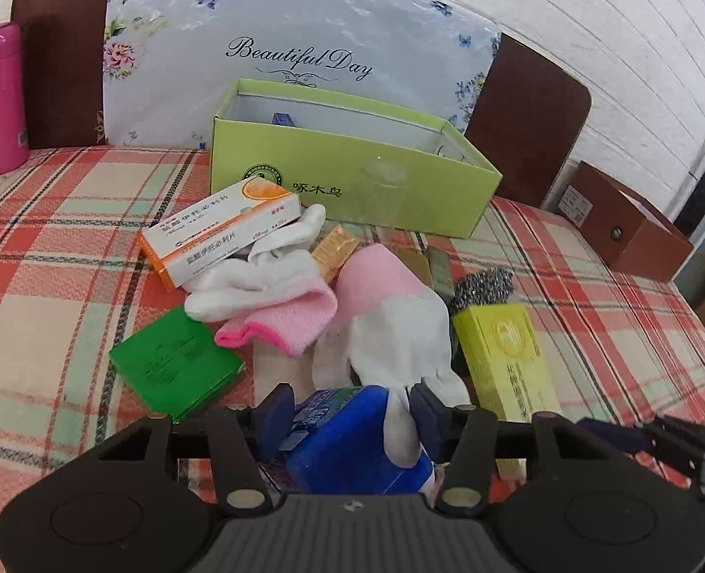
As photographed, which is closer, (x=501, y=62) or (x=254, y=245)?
(x=254, y=245)

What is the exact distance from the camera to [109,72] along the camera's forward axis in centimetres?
31.0

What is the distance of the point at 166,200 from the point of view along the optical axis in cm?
30.8

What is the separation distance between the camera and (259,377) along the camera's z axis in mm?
216

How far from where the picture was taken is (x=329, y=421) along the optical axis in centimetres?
12.5

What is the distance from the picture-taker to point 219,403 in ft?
0.643

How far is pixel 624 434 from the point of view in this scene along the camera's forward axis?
7.27 inches

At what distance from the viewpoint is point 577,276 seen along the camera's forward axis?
43.7 centimetres

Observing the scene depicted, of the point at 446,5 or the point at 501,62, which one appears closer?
the point at 446,5

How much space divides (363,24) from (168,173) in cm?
27.9

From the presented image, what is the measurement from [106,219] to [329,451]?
0.940 feet

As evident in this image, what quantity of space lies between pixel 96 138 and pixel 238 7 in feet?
0.805

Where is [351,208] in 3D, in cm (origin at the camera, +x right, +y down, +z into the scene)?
(-0.1, -7.5, 34.6)

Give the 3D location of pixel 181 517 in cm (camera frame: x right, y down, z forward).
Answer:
(-3.0, 4.0, 4.9)

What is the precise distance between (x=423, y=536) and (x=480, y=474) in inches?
0.92

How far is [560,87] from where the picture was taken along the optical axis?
1.414 ft

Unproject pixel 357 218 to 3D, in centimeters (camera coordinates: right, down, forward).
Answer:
(0.4, -6.6, 35.0)

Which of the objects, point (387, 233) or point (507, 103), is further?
point (507, 103)

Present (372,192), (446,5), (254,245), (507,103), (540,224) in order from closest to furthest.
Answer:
(254,245) < (372,192) < (446,5) < (507,103) < (540,224)

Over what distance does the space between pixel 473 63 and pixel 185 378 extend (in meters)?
0.478

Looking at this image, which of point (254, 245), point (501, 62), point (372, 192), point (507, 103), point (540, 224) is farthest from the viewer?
point (540, 224)

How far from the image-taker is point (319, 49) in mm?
362

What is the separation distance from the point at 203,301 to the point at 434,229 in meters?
0.263
